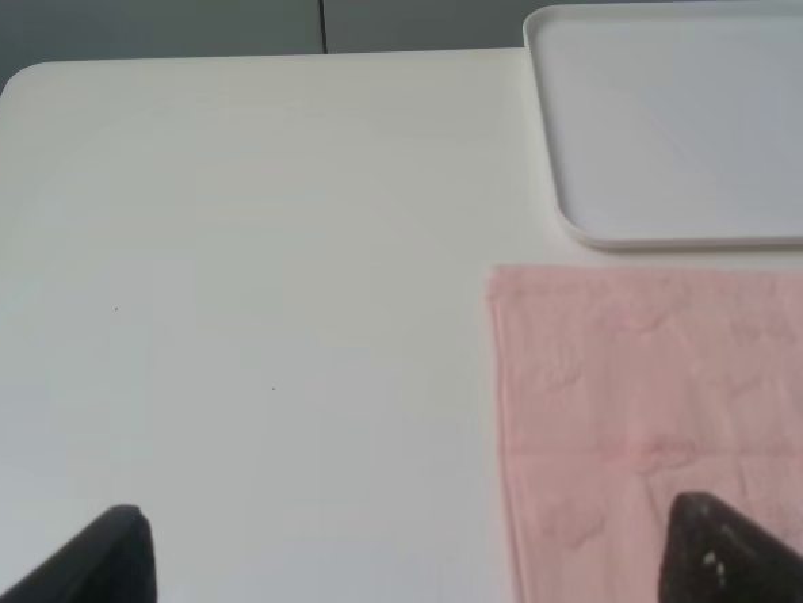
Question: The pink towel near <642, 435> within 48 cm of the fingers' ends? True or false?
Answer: True.

